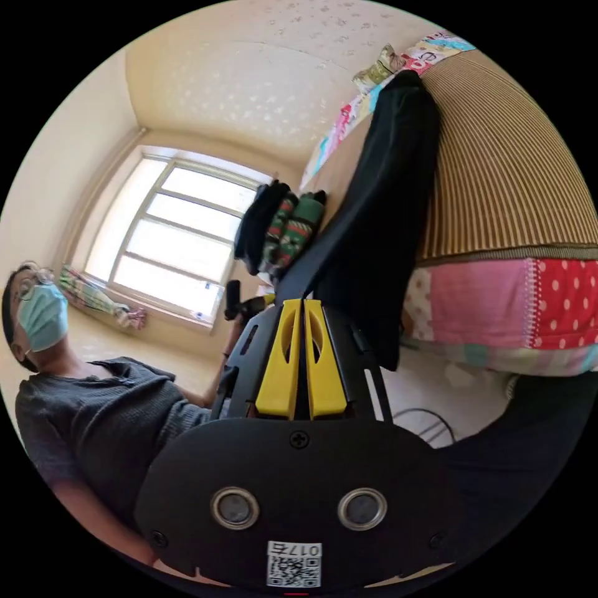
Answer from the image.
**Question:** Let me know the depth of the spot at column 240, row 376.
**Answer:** Around 6.8 cm

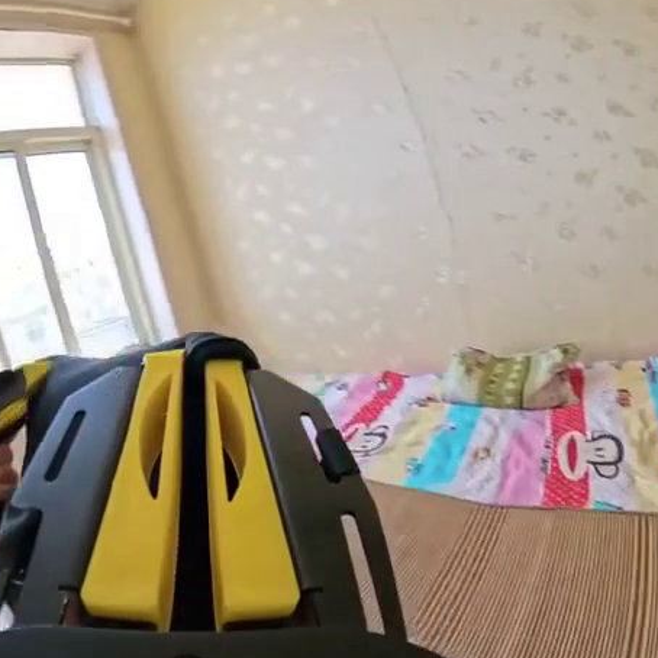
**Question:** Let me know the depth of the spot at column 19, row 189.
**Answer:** Around 164.1 cm

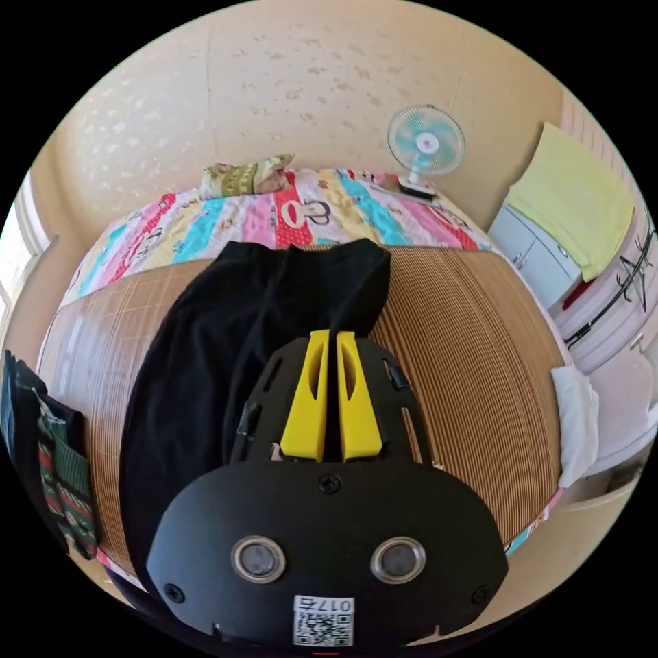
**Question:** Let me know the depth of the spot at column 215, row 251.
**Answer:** Around 46.7 cm

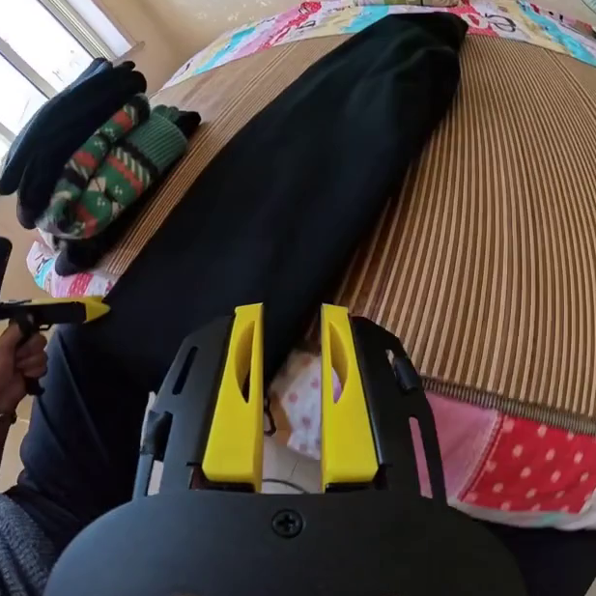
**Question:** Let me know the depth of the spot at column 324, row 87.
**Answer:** Around 39.8 cm

